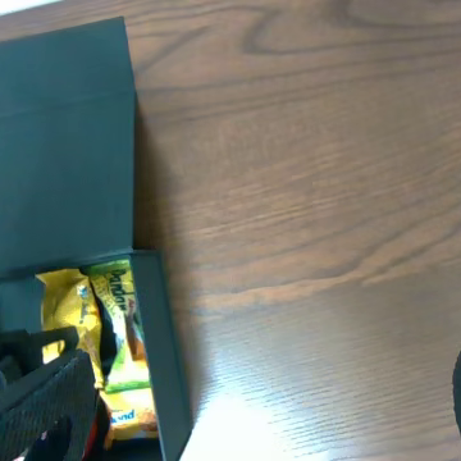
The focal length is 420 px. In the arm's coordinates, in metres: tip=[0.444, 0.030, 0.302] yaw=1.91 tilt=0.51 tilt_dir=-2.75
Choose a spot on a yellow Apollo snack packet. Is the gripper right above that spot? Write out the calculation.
Yellow Apollo snack packet: pixel (68, 305)
Spot straight below the gripper: (278, 290)
Offset right in the picture ≈ -0.187 m
Offset up in the picture ≈ -0.013 m
Picture right, in the arm's axes = (cos(yaw), sin(yaw)) = (cos(1.91), sin(1.91)) = (-0.333, 0.943)
Picture up, in the arm's axes = (-sin(yaw), cos(yaw)) = (-0.943, -0.333)
Move = offset right × picture right + offset up × picture up = -0.187 × (-0.333, 0.943) + (-0.013) × (-0.943, -0.333) = (0.075, -0.172) m
Goal = tip + move = (0.444, 0.030) + (0.075, -0.172) = (0.519, -0.142) m
Length of the move = √(0.075² + (-0.172)²) = 0.188 m
Lined up (within 0.02 m)? 0.188 ≥ 0.02, so no
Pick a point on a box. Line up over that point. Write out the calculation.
Box: pixel (28, 199)
Spot straight below the gripper: (278, 290)
Offset right in the picture ≈ -0.218 m
Offset up in the picture ≈ 0.081 m
Picture right, in the arm's axes = (cos(yaw), sin(yaw)) = (cos(1.91), sin(1.91)) = (-0.333, 0.943)
Picture up, in the arm's axes = (-sin(yaw), cos(yaw)) = (-0.943, -0.333)
Move = offset right × picture right + offset up × picture up = -0.218 × (-0.333, 0.943) + 0.081 × (-0.943, -0.333) = (-0.004, -0.233) m
Goal = tip + move = (0.444, 0.030) + (-0.004, -0.233) = (0.440, -0.203) m
Length of the move = √((-0.004)² + (-0.233)²) = 0.233 m
Lined up before moving (within 0.02 m)? 0.233 ≥ 0.02, so no
